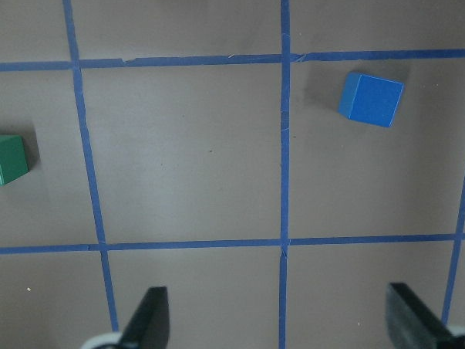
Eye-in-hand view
[request] Okay so which is closer to the fingers, the blue block located at (371, 97) or the green block located at (12, 156)?
[reply] blue block
